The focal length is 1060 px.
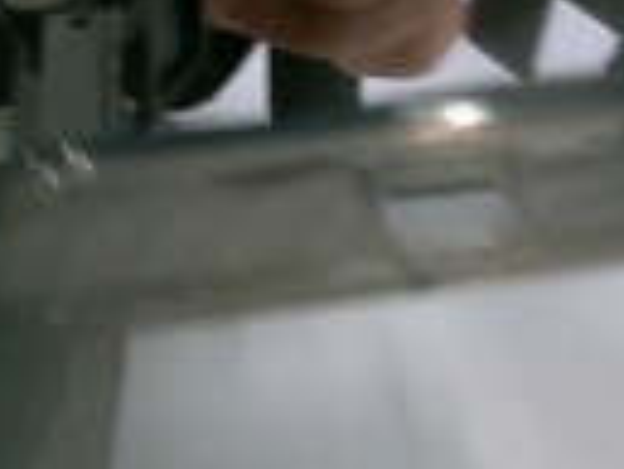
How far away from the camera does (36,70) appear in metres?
0.148

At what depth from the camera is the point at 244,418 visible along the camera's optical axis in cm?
29.2

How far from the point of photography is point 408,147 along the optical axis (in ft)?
0.192

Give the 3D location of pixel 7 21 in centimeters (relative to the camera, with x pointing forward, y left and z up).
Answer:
(15.4, 4.2, 3.0)

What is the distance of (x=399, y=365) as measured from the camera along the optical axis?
296 millimetres

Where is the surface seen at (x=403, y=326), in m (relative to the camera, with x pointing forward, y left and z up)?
(0.307, -0.028, -0.026)

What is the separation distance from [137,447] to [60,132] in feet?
0.562

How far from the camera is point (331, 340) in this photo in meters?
0.308

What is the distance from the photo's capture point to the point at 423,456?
27.0 cm

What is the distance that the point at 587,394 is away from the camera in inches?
10.86

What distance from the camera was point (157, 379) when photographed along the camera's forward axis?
308mm

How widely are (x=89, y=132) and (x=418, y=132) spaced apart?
3.27 inches

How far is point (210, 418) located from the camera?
0.294 metres

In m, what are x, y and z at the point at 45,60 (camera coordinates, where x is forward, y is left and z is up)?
(0.141, 0.034, 0.023)
